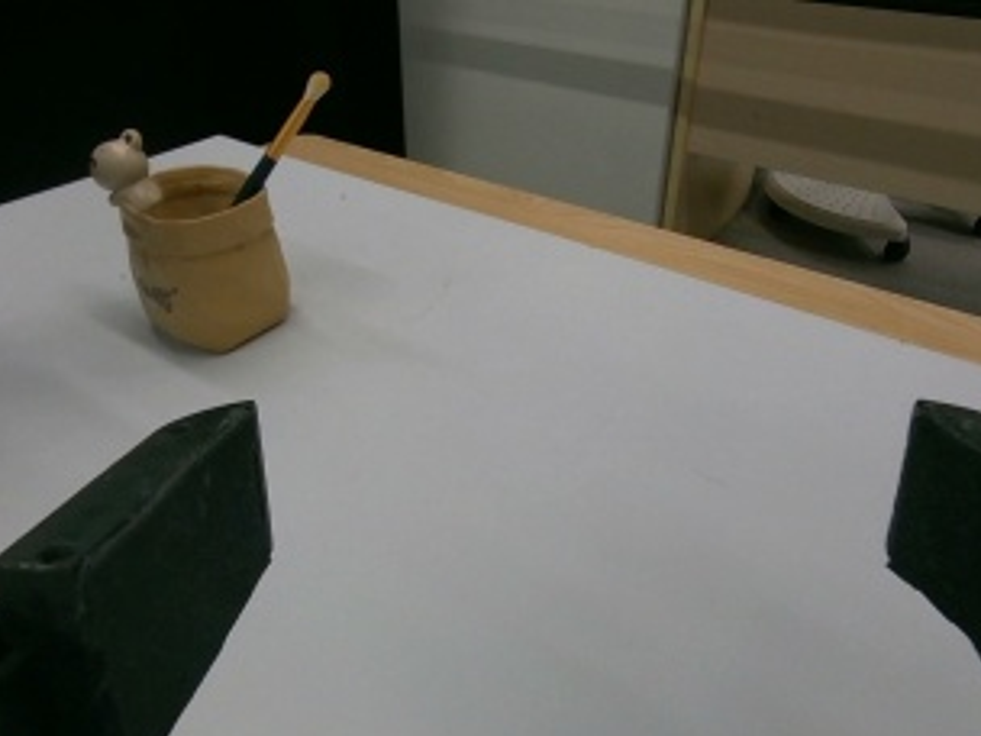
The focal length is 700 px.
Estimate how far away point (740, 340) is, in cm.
39.3
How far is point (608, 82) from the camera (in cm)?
149.2
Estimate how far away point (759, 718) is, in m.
0.220
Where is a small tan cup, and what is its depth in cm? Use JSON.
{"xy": [211, 269], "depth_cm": 34.9}
